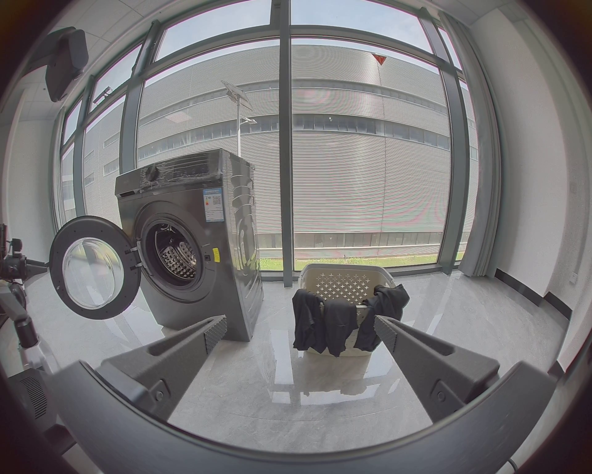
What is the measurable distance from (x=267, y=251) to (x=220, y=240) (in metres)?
0.73

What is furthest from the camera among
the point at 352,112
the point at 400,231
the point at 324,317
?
the point at 400,231

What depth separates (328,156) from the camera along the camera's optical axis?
103.8 centimetres

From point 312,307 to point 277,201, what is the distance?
0.81m

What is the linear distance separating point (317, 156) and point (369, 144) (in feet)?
1.33

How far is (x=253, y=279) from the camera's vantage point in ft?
2.61

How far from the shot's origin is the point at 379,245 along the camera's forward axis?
1236 millimetres

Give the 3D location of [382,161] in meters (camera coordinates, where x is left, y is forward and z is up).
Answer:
(-0.640, 1.035, 0.558)

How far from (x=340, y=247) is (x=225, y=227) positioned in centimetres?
94.4

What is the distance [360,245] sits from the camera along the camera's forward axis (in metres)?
1.24

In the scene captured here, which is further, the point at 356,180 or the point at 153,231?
the point at 356,180

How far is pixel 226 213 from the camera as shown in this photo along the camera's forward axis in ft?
1.63

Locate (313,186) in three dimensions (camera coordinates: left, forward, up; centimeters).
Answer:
(-12.0, 110.3, 35.3)

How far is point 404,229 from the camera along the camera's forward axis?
118.9 centimetres

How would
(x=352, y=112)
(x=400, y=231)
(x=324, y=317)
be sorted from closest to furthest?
(x=324, y=317) → (x=352, y=112) → (x=400, y=231)

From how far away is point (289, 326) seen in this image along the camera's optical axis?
79.5 cm

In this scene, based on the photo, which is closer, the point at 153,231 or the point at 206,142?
the point at 153,231

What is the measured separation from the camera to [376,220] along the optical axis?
3.840 ft

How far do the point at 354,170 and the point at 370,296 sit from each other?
2.759 ft

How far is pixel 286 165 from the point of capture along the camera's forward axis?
922mm

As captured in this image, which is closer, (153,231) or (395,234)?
(153,231)

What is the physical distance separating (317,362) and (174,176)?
36.00 inches

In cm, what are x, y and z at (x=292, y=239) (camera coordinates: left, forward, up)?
(2.9, 107.7, -1.5)
